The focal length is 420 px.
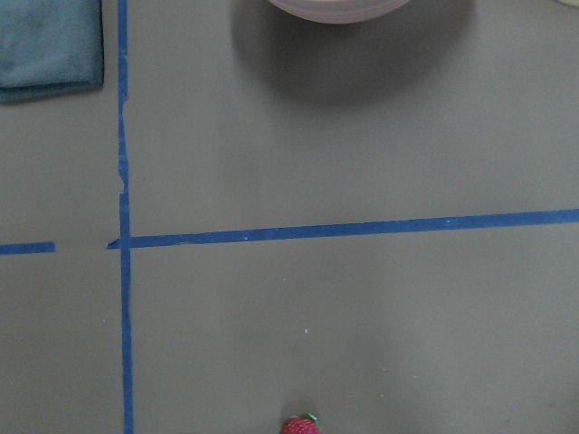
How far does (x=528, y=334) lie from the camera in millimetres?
312

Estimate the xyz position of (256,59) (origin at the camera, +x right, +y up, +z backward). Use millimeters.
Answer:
(-30, 137, -367)

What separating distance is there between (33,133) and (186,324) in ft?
0.785

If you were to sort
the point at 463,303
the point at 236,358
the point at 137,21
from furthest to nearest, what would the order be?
1. the point at 137,21
2. the point at 236,358
3. the point at 463,303

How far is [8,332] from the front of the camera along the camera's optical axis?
39.3 centimetres

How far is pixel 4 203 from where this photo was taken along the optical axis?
404 mm

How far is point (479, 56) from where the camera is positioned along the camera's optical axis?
0.332 m

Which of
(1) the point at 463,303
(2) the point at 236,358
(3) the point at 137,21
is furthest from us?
(3) the point at 137,21

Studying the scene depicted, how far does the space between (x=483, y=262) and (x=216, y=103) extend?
258 mm

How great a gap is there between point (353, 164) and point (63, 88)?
0.923ft

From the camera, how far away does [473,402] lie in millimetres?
316

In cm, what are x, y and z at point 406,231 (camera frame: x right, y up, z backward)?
(9.3, -1.2, -33.4)

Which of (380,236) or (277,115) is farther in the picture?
(277,115)

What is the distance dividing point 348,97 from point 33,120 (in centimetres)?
30.2

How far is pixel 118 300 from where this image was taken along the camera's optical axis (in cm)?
37.5

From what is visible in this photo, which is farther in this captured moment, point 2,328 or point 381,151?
point 2,328

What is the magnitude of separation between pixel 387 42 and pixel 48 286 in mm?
373

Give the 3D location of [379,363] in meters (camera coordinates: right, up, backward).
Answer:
(0.070, -0.117, -0.330)

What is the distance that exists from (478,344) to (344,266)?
0.116 metres

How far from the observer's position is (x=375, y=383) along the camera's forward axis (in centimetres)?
33.0

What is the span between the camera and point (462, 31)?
0.336 meters

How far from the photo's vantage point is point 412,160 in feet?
1.104

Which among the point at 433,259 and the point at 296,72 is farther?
the point at 296,72
